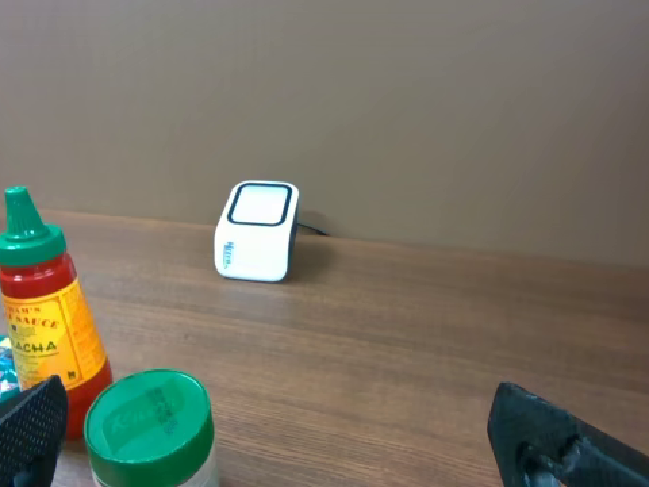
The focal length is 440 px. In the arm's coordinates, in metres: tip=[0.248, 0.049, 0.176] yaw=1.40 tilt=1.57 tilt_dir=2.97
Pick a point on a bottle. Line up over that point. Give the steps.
Bottle: at (56, 340)
Where the gripper would land: below the picture
Gap right in the picture ≈ -0.145 m
Gap up in the picture ≈ 0.157 m
Picture right, in the arm's axes = (cos(yaw), sin(yaw)) = (cos(1.40), sin(1.40)) = (0.170, 0.985)
Picture up, in the arm's axes = (-sin(yaw), cos(yaw)) = (-0.985, 0.170)
Move = gap right × picture right + gap up × picture up = -0.145 × (0.170, 0.985) + 0.157 × (-0.985, 0.170) = (-0.179, -0.116) m
New position = tip + move = (0.248, 0.049) + (-0.179, -0.116) = (0.069, -0.067) m
Distance to move = √((-0.179)² + (-0.116)²) = 0.213 m
Lined up to begin with (within 0.02 m)? 0.213 ≥ 0.02, so no
